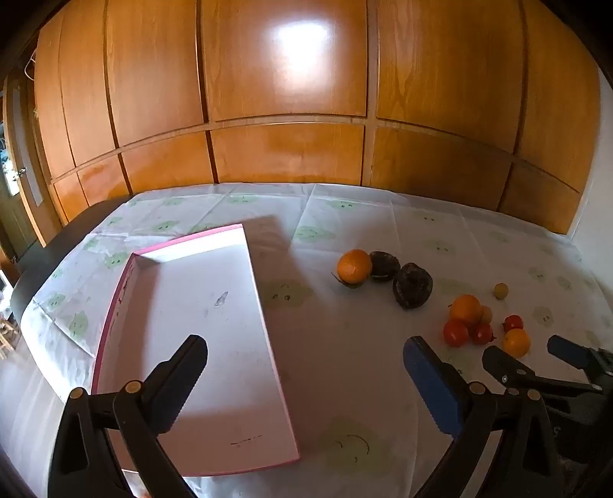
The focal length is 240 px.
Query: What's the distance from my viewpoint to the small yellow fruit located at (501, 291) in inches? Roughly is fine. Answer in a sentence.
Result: The small yellow fruit located at (501, 291) appears at a camera distance of 10 inches.
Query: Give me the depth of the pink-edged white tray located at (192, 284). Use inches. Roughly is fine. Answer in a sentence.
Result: The estimated depth of the pink-edged white tray located at (192, 284) from the camera is 11 inches.
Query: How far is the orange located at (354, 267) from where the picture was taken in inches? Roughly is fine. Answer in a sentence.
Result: The depth of the orange located at (354, 267) is 10 inches.
